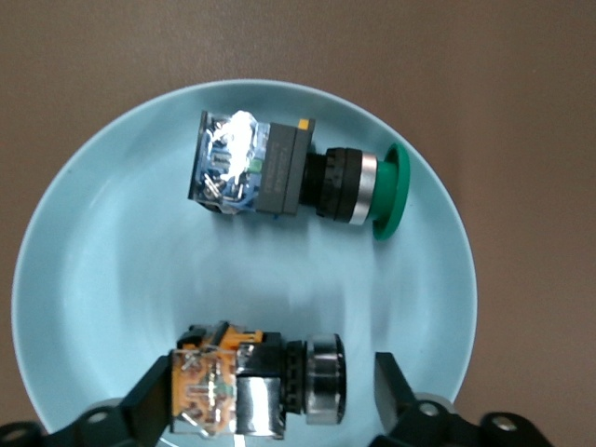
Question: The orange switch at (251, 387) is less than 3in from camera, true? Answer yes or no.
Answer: no

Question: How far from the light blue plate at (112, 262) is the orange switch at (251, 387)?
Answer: 3.2in

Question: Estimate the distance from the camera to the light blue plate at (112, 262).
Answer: 6.1in

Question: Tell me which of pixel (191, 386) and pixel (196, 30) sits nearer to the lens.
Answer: pixel (191, 386)

